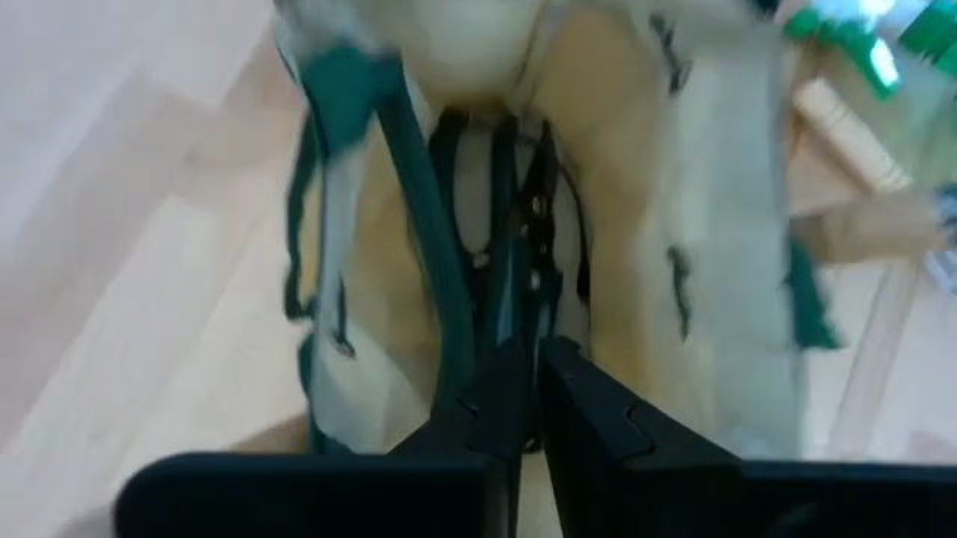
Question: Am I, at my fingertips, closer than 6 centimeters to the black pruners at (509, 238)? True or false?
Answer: False

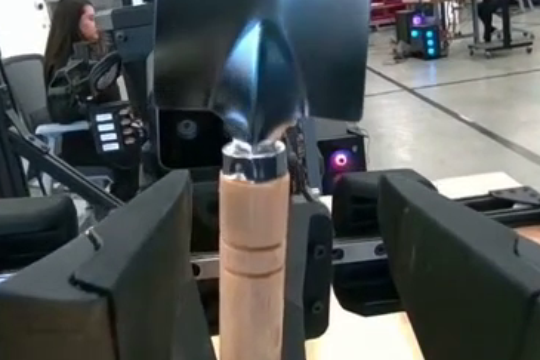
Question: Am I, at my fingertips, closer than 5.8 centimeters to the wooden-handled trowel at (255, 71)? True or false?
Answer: True

